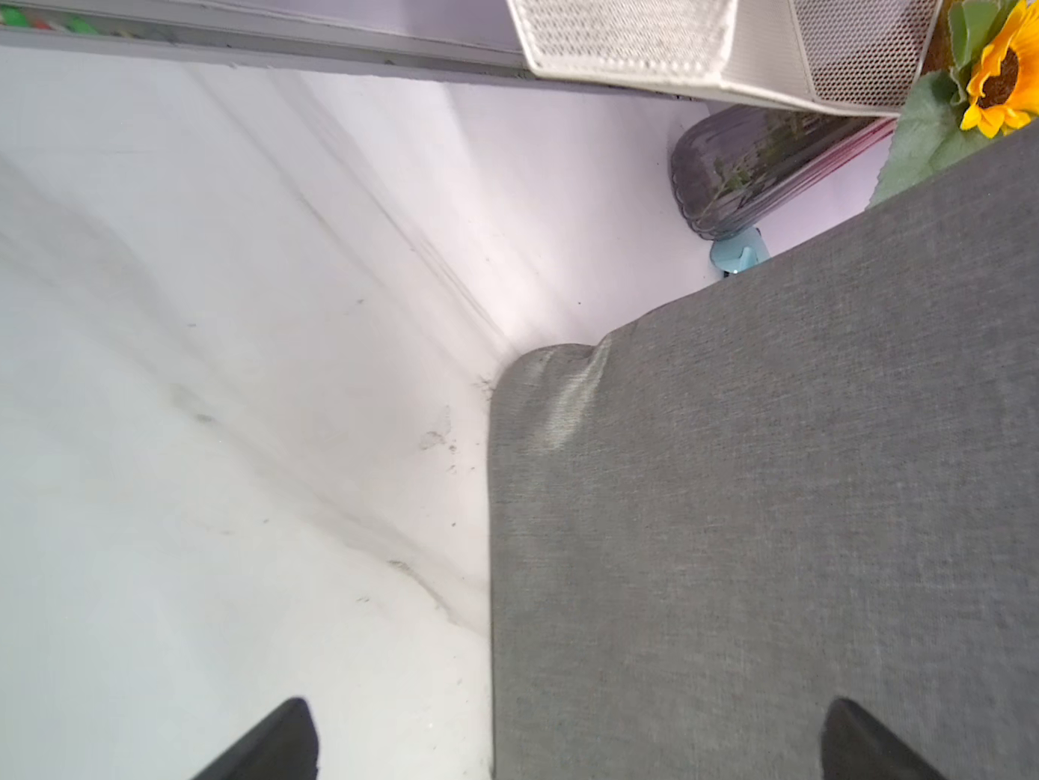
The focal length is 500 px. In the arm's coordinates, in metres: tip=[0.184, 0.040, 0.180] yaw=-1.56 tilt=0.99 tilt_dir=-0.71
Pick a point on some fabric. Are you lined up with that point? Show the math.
Fabric: pixel (924, 478)
Going straight down, the gripper lands at: (296, 635)
Error right in the image ≈ 0.085 m
Error up in the image ≈ 0.049 m
Image right, in the arm's axes = (cos(yaw), sin(yaw)) = (cos(-1.56), sin(-1.56)) = (0.011, -1.000)
Image up, in the arm's axes = (-sin(yaw), cos(yaw)) = (1.000, 0.011)
Move = error right × image right + error up × image up = 0.085 × (0.011, -1.000) + 0.049 × (1.000, 0.011) = (0.050, -0.084) m
Goal = tip + move = (0.184, 0.040) + (0.050, -0.084) = (0.234, -0.044) m
Distance to move = √(0.050² + (-0.084)²) = 0.098 m
Lined up (within 0.02 m)? 0.098 ≥ 0.02, so no
